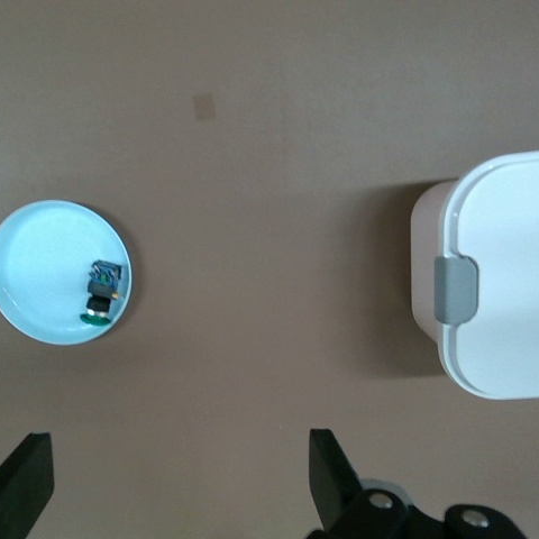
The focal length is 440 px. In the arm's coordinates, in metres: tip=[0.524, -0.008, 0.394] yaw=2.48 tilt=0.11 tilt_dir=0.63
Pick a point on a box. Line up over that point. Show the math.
Box: at (512, 281)
Going straight down, the gripper lands at: (212, 261)
Error right in the image ≈ 0.282 m
Error up in the image ≈ 0.003 m
Image right, in the arm's axes = (cos(yaw), sin(yaw)) = (cos(2.48), sin(2.48)) = (-0.789, 0.614)
Image up, in the arm's axes = (-sin(yaw), cos(yaw)) = (-0.614, -0.789)
Move = error right × image right + error up × image up = 0.282 × (-0.789, 0.614) + 0.003 × (-0.614, -0.789) = (-0.224, 0.171) m
Goal = tip + move = (0.524, -0.008) + (-0.224, 0.171) = (0.300, 0.163) m
Distance to move = √((-0.224)² + 0.171²) = 0.282 m
Already lined up (within 0.02 m)? 0.282 ≥ 0.02, so no
